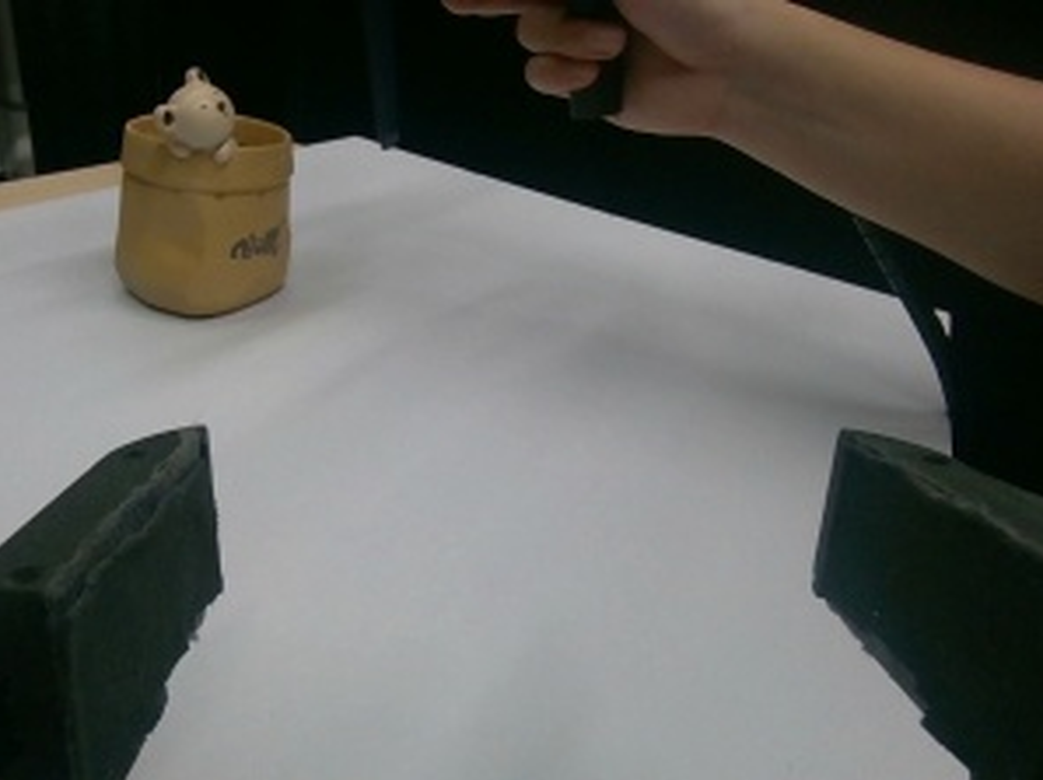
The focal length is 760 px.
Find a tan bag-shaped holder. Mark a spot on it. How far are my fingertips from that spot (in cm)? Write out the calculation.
Where the fingertips would meet: at (516, 470), depth ≈ 11.4 cm
Tan bag-shaped holder: at (208, 211), depth ≈ 33.2 cm
Forward = object depth - fingertip depth = 33.2 - 11.4 = 21.8 cm
Right of the fingertips ≈ -11.6 cm
Down from the fingertips ≈ -9.9 cm
Straight-line distance = √(forward² + right² + down²) = √(21.8² + (-11.6)² + (-9.9)²) = 26.6 cm
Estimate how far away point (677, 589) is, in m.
0.26
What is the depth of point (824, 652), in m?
0.24
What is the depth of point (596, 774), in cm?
19.3
